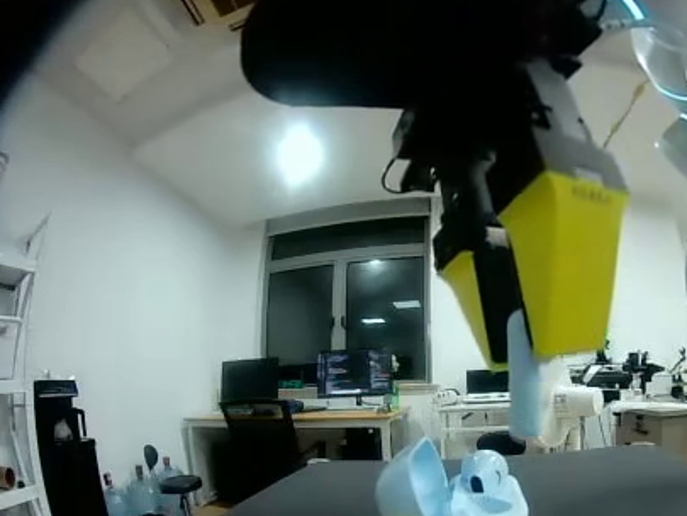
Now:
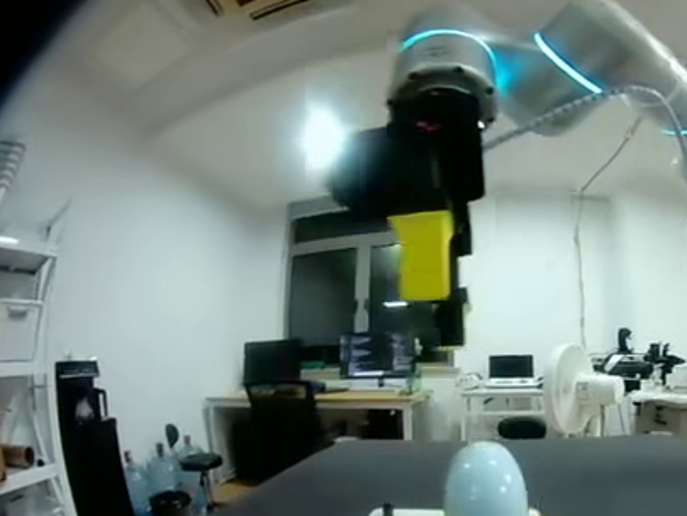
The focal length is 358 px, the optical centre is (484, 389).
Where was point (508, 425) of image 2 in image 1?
[487, 440]
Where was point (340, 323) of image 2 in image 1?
[317, 340]
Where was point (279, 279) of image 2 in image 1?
[256, 296]
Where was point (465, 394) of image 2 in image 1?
[443, 410]
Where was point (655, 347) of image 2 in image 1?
[634, 356]
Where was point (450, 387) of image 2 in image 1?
[428, 404]
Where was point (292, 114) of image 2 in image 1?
[270, 127]
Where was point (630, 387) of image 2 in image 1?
[609, 398]
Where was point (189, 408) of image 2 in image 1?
[167, 428]
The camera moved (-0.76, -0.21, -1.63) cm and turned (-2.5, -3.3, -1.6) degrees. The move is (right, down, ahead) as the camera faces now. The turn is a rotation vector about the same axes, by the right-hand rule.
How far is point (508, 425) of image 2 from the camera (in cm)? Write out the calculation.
Same point in image 1: (487, 440)
Lens distortion: small
Without the rotation = (487, 440) rotated by (2.5, 3.3, 1.6) degrees = (506, 425)
Parallax in x = 506 - 508 = -2 px, too small to triangulate
Estimated depth: about 201.3 cm
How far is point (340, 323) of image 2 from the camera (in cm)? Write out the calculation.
Same point in image 1: (317, 340)
Lens distortion: too large to triangulate
Estimated depth: about 279.5 cm
